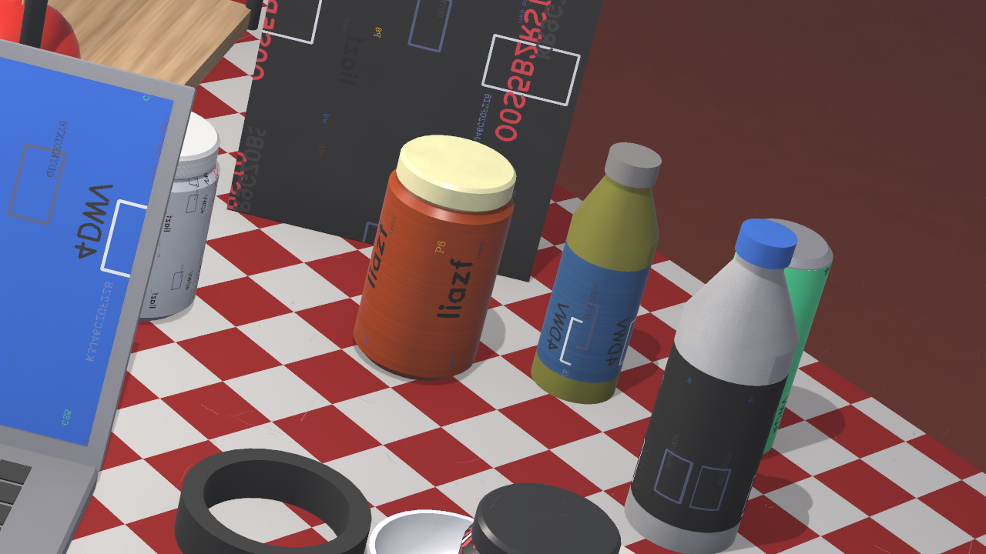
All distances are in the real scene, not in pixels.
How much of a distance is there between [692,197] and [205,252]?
69.46 inches

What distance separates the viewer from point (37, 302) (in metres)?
1.37

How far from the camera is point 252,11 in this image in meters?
1.91

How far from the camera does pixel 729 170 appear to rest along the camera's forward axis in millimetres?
3421

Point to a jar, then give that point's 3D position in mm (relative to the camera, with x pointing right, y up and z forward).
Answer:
(435,258), at (-32, 11, 1497)

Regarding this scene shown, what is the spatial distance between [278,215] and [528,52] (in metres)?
0.19

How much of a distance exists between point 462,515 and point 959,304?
1.90 m

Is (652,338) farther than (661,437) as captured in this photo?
Yes

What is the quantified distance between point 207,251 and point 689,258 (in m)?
1.61

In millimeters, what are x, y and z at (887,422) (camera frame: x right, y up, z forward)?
(238, -88, 1622)

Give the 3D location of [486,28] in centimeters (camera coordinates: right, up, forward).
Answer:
(-0.4, 14.8, 159.9)

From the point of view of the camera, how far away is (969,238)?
11.172ft

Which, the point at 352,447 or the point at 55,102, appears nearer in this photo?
the point at 55,102

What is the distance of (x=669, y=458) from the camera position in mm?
1427

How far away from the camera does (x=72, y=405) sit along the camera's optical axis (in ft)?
4.50

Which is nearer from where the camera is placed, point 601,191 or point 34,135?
point 34,135

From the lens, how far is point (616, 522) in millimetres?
1459

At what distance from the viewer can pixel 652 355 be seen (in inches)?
64.14
